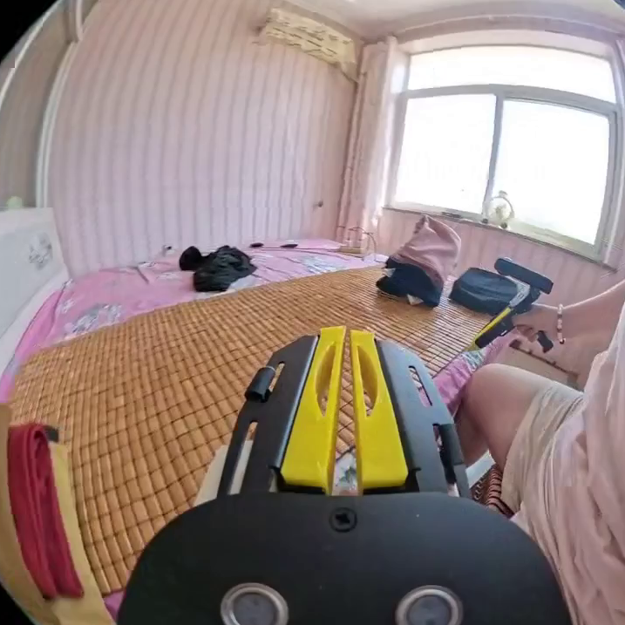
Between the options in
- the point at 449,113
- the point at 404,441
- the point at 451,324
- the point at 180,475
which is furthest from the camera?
the point at 449,113

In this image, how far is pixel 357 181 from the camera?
224.1 cm

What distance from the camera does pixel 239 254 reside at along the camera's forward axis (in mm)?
1472

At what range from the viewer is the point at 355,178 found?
2251mm

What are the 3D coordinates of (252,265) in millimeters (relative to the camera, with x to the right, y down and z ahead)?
(-342, -264, 1364)

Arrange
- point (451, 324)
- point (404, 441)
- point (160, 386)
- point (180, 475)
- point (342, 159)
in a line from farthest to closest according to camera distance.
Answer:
point (342, 159), point (451, 324), point (160, 386), point (180, 475), point (404, 441)

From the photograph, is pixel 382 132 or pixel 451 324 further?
pixel 382 132

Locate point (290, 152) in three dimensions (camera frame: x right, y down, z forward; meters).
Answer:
(-0.246, -1.452, 2.001)

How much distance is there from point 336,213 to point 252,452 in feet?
8.88

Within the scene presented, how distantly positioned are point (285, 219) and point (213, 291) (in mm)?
1463

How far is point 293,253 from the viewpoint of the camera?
66.94 inches

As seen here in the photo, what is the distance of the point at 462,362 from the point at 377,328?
0.919 feet

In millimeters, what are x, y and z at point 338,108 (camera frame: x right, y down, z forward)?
(174, -2081, 2008)

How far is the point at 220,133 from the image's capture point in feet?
5.30

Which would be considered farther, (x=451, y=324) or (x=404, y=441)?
(x=451, y=324)

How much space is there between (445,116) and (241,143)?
181.9 cm

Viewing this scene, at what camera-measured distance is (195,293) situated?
39.61 inches

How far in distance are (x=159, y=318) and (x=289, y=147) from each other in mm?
1942

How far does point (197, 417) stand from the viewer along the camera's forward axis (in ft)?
1.34

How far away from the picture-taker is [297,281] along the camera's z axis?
1158 mm

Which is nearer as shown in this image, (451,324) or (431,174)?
(451,324)

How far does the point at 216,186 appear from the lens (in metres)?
1.79

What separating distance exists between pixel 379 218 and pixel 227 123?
1641 mm
